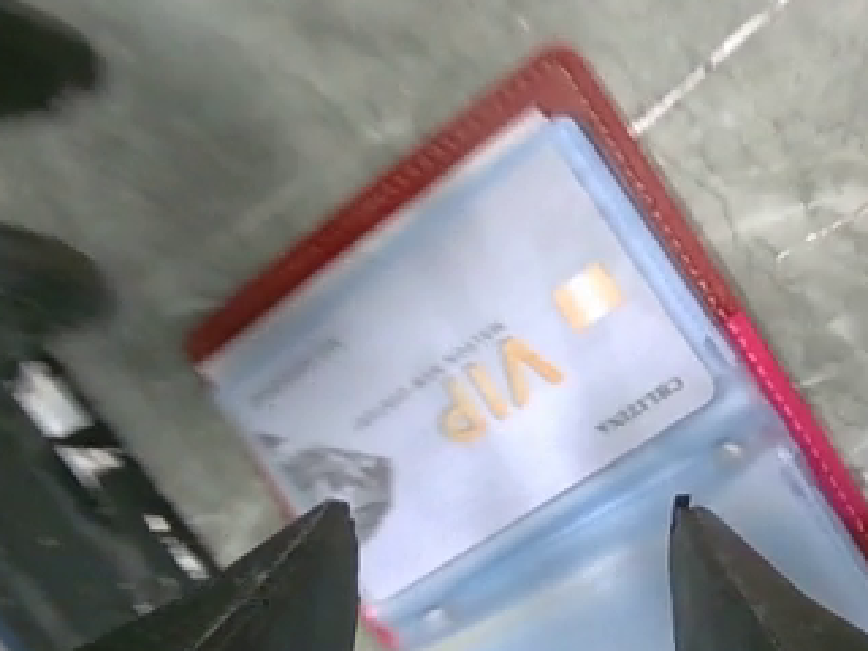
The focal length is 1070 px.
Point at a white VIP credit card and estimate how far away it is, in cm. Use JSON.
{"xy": [484, 356], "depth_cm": 20.1}
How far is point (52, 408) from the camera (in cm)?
24.5
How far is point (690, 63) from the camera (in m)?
0.186
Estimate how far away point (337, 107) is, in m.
0.208
